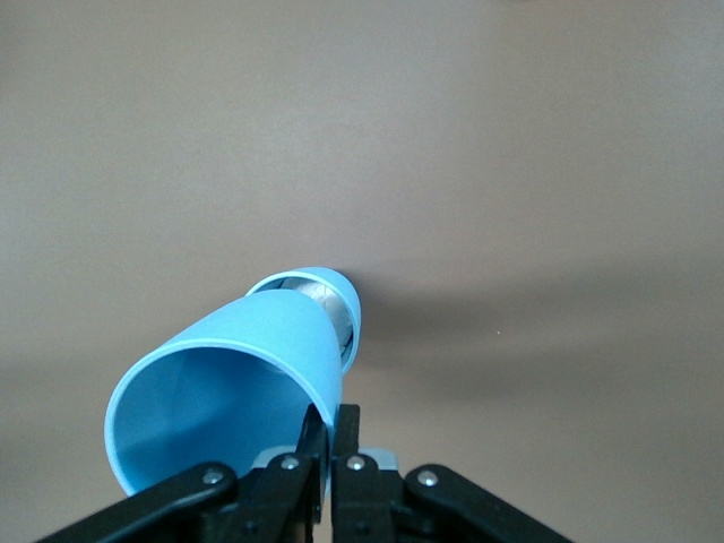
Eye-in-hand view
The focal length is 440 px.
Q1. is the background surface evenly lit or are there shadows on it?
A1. There are soft shadows on it, mainly to the right of the blue items.

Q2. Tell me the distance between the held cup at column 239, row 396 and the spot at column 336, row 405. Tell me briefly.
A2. ~9 cm

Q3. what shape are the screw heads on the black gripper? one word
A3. round

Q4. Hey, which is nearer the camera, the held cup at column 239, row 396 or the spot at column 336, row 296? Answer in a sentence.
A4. The held cup is closest.

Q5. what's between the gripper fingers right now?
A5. the wall of a light blue cup

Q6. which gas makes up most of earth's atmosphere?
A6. nitrogen

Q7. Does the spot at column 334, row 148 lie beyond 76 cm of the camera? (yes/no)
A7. No.

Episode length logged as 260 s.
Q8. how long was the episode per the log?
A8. The log says it lasted 260 s.

